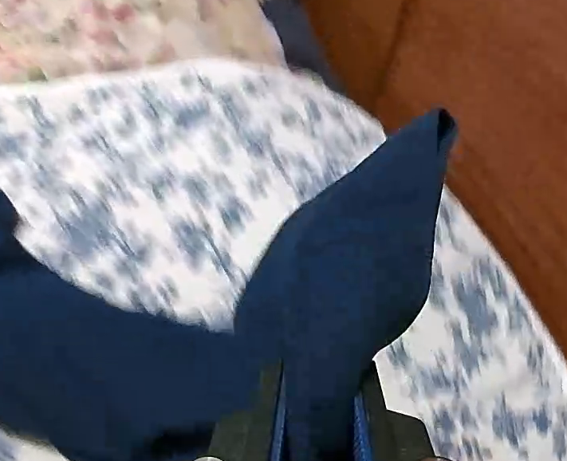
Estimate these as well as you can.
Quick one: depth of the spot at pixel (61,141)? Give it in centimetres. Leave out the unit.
50.4
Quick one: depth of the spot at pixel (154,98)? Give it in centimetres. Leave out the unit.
56.8
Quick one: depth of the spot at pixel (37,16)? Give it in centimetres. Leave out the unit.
89.0
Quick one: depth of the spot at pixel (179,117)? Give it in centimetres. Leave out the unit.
53.5
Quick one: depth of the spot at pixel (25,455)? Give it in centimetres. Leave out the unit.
25.9
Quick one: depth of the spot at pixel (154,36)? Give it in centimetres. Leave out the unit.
84.1
